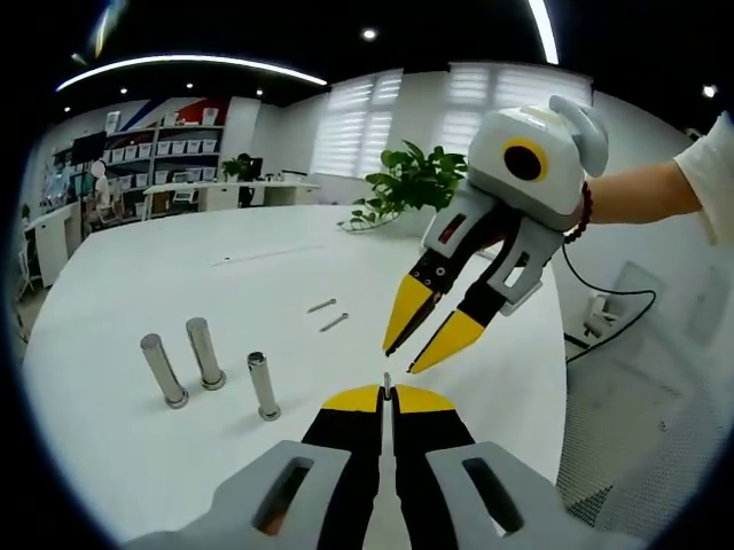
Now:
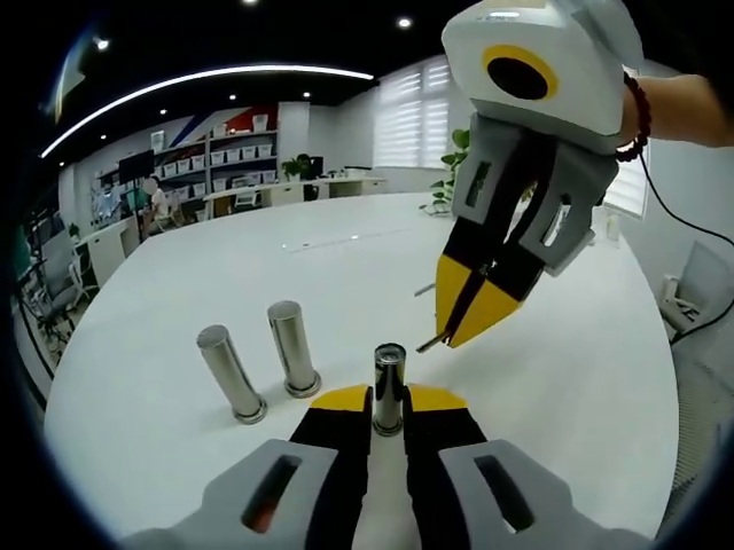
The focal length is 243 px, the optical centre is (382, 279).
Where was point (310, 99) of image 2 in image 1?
[262, 97]
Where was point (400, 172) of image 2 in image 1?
[335, 180]
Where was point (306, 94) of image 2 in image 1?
[259, 92]
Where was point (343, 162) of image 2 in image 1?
[281, 165]
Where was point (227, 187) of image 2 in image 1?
[168, 180]
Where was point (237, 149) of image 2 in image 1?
[184, 141]
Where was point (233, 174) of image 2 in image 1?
[175, 167]
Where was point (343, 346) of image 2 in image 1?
[244, 353]
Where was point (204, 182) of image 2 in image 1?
[147, 173]
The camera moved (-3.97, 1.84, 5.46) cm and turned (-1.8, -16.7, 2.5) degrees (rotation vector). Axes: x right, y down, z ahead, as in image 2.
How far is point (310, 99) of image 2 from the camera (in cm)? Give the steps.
Same point in image 1: (262, 97)
Lens distortion: too large to triangulate
Depth ~ 432.4 cm
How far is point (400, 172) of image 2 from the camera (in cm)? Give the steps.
Same point in image 1: (335, 180)
Lens distortion: too large to triangulate
Depth ~ 365.6 cm
